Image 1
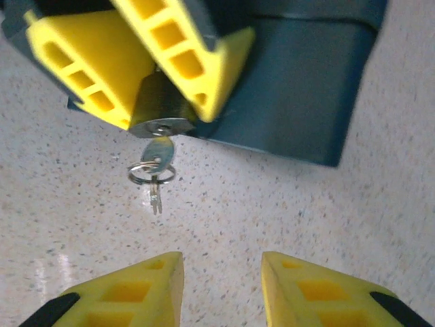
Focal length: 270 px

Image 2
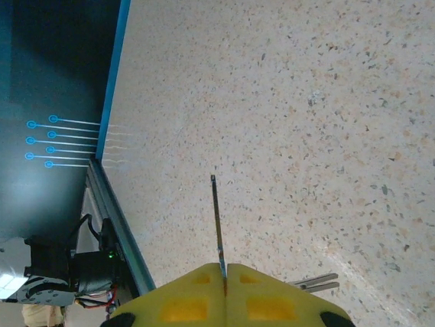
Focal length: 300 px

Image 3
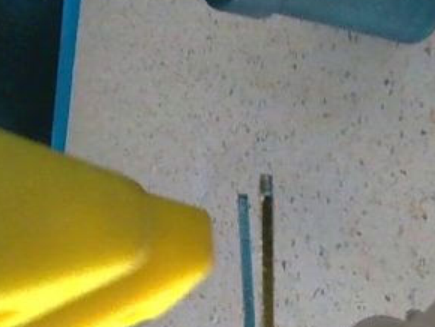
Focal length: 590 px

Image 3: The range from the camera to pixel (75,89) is 567 mm.
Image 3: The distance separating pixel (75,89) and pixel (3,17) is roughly 139 mm.
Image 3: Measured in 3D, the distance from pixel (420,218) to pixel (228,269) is 130 mm.
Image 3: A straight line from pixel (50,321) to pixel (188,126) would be 218 mm long.
